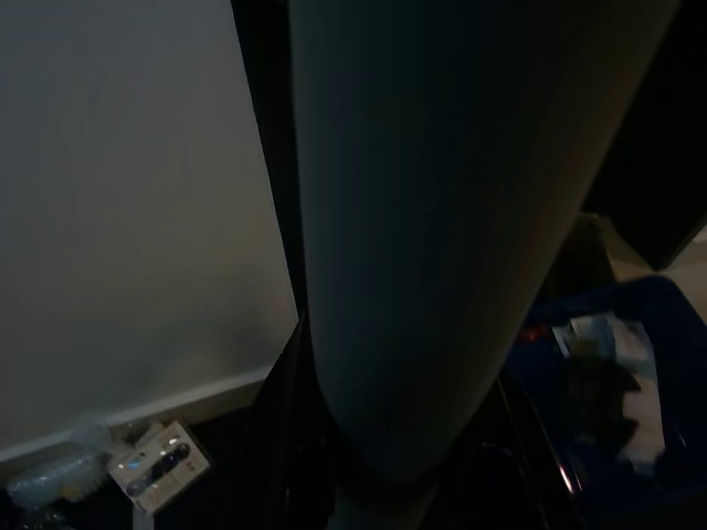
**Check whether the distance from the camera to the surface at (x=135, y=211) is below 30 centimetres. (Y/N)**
N

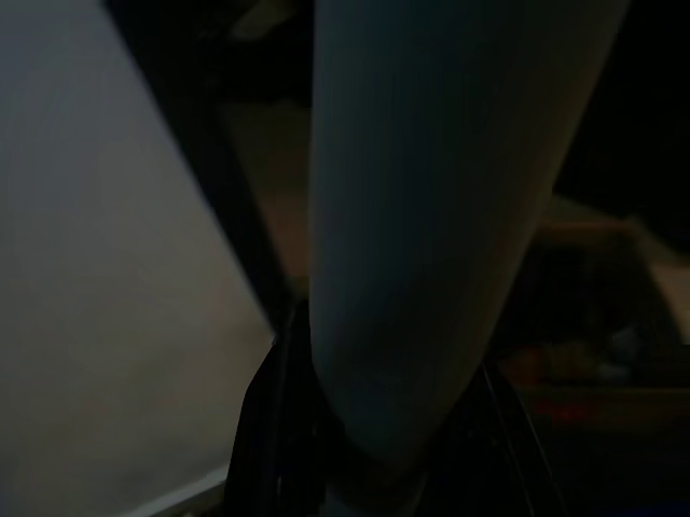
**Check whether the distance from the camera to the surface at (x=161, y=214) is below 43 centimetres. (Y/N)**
Y

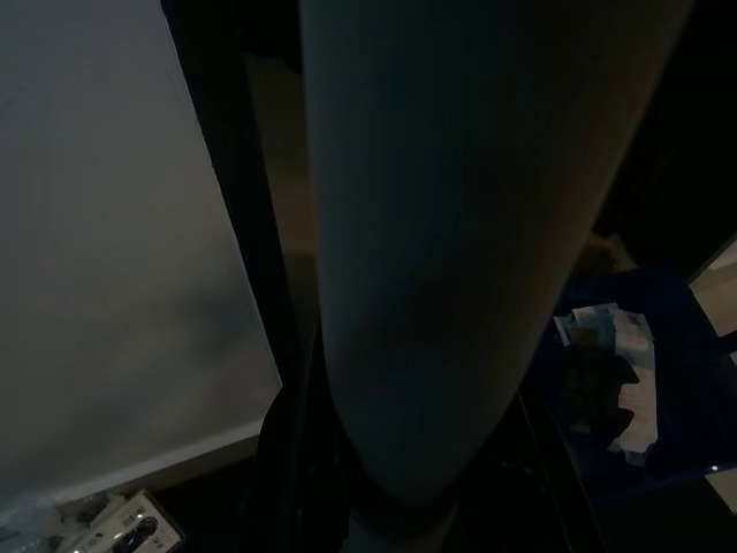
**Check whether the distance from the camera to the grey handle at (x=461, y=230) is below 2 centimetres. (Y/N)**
N

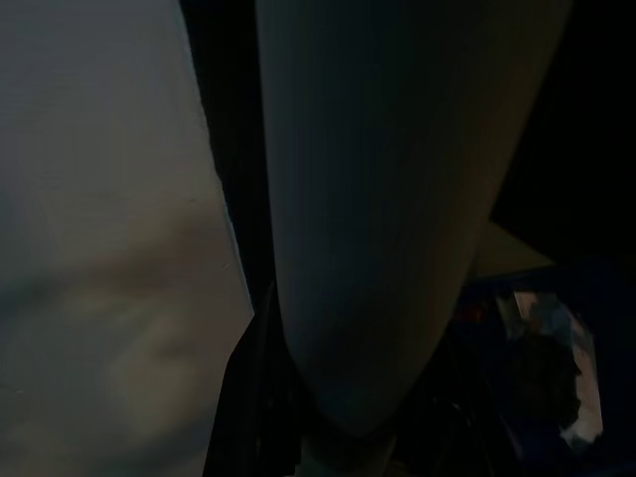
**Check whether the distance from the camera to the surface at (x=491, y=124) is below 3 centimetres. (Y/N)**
N

